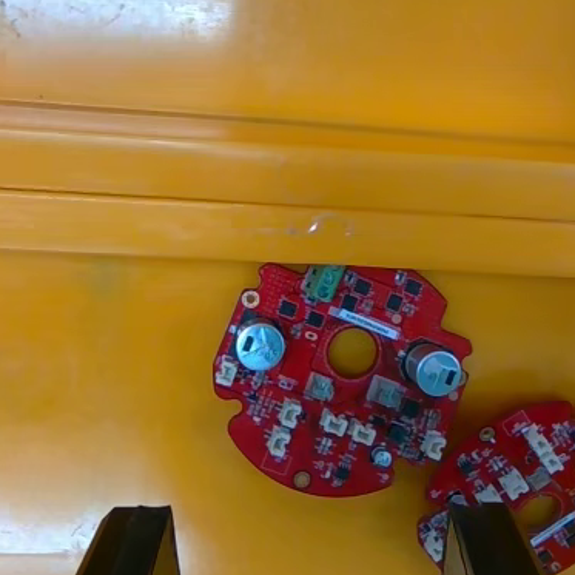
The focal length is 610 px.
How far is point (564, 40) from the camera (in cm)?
21.5
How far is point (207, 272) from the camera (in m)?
0.219
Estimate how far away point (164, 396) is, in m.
0.228
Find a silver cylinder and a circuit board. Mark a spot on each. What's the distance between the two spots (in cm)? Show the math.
Silver cylinder: pixel (433, 370), depth ≈ 21.0 cm
Circuit board: pixel (302, 423), depth ≈ 22.1 cm
Gap in the image plane ≈ 5.0 cm
Depth gap = 22.1 - 21.0 = 1.1 cm
Straight-line distance = √(gap in the image plane² + depth gap²) = √(5.0² + 1.1²) = 5.1 cm
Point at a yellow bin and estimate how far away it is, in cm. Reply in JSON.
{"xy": [492, 34], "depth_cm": 21.2}
